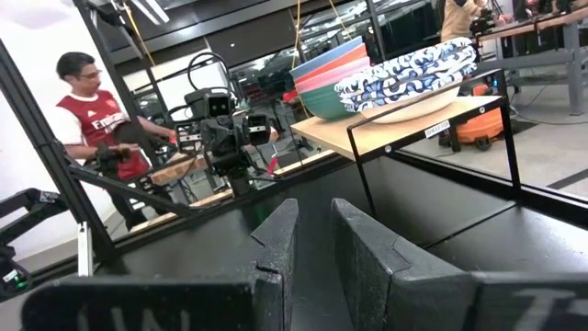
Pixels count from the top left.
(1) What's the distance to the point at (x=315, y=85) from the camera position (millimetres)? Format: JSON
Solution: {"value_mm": 526}
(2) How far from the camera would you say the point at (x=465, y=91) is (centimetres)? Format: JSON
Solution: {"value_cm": 40.8}
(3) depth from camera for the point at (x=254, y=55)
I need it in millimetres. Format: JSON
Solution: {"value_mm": 3912}
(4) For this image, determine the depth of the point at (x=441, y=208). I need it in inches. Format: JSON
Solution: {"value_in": 17.5}
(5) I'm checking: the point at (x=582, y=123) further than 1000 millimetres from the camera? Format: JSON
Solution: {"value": true}
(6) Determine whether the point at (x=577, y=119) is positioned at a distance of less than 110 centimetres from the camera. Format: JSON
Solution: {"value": false}
